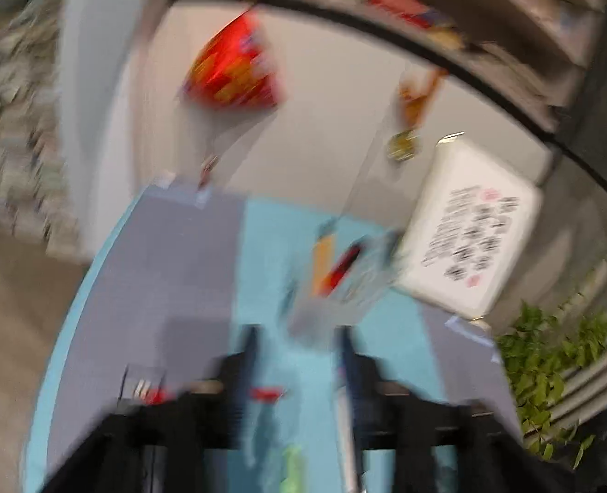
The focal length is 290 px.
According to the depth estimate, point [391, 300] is 14.8 inches from the camera.
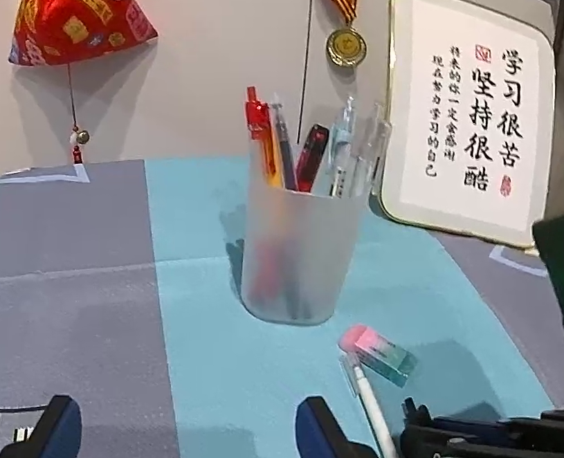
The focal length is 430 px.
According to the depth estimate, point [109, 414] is 7.5 inches from the camera.
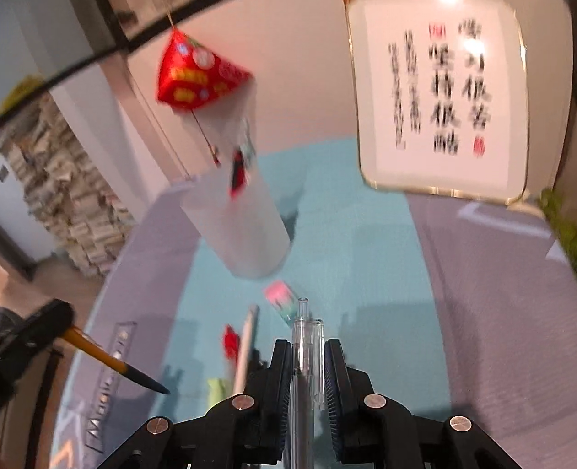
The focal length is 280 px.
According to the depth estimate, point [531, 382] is 4.7 inches from the camera.
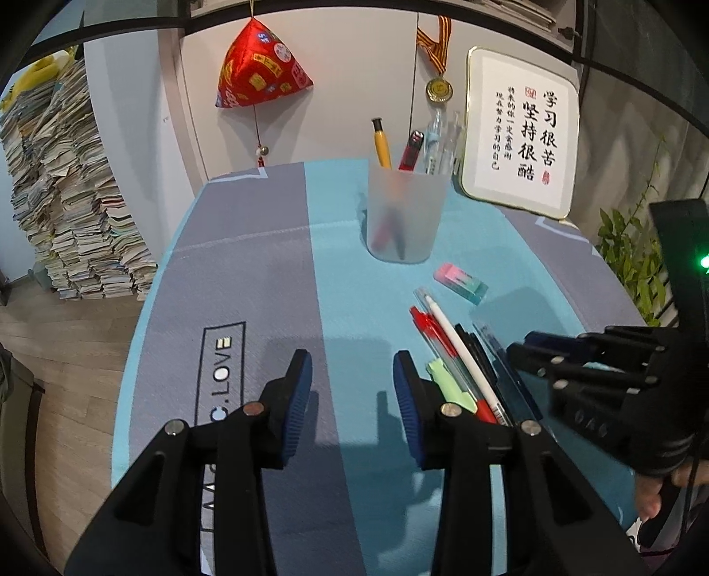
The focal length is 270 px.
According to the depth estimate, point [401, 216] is 8.4 inches from the camera.
